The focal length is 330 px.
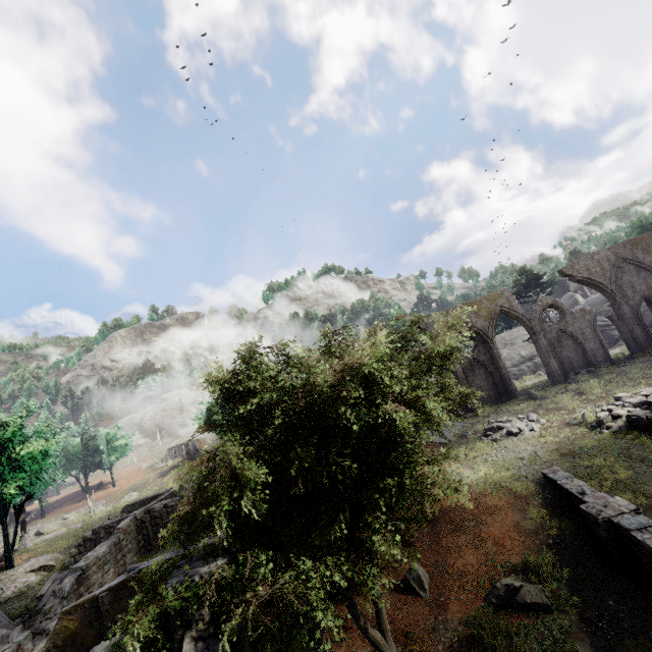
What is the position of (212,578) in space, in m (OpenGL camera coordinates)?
(-2.29, -5.09, -6.58)

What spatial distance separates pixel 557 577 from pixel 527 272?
5069 cm

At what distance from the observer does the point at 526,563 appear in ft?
37.7

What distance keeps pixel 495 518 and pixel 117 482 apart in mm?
61558

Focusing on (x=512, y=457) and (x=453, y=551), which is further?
(x=512, y=457)

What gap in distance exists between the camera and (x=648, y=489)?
13.1 metres

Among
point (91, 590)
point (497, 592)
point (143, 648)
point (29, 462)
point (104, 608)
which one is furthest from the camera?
point (29, 462)

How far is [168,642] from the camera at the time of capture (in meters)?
6.58

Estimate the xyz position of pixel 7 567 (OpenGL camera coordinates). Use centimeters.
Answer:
(-2196, -1669, -2248)

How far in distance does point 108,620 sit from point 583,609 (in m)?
15.2

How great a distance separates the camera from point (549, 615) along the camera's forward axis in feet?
31.3

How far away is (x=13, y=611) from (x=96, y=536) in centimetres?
436

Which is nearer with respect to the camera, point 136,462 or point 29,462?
point 29,462

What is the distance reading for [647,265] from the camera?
29.4m

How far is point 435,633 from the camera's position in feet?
33.1

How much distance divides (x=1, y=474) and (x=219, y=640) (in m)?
28.4

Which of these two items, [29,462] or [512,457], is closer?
[512,457]

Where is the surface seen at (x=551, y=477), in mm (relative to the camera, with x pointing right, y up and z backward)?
(10356, -6943, -14961)

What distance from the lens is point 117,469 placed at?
66500 millimetres

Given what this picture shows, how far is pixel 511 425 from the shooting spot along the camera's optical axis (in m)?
22.0

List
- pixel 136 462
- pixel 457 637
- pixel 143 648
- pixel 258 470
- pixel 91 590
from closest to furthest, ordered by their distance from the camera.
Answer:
pixel 258 470
pixel 143 648
pixel 457 637
pixel 91 590
pixel 136 462

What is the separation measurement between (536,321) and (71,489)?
81131 mm

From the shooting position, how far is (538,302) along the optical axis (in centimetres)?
3058
